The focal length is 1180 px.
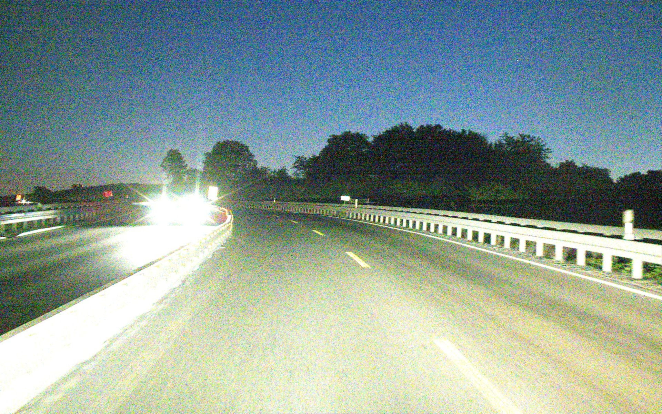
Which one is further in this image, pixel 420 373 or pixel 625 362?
pixel 625 362

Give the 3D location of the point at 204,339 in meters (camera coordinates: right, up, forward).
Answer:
(-1.26, -1.38, 12.00)

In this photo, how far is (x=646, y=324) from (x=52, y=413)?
26.6 feet

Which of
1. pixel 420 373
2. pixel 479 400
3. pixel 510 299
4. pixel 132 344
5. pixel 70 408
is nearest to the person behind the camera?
pixel 70 408

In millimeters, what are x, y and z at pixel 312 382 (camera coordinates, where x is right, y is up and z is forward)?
(-132, -1418, 9387)

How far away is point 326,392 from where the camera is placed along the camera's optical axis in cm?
897

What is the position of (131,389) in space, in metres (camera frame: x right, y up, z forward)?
(-1.50, -1.41, 8.98)

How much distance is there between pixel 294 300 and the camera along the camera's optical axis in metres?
16.3

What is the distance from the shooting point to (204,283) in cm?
1899

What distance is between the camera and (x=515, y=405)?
8.52 metres

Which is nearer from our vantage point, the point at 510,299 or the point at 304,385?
the point at 304,385

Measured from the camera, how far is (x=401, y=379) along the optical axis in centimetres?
964

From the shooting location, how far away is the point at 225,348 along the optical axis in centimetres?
1134

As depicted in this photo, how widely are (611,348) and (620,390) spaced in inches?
94.1

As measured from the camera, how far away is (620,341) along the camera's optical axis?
40.0 feet

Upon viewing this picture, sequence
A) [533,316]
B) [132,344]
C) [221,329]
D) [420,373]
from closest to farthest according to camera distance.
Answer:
1. [420,373]
2. [132,344]
3. [221,329]
4. [533,316]

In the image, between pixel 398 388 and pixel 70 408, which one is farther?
pixel 398 388

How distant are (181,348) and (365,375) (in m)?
2.27

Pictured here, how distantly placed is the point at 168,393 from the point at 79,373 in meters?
1.17

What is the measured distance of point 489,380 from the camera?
9.65 m

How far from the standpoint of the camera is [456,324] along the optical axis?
1372 cm

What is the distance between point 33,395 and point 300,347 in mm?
3826

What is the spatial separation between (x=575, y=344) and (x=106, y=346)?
15.4 ft
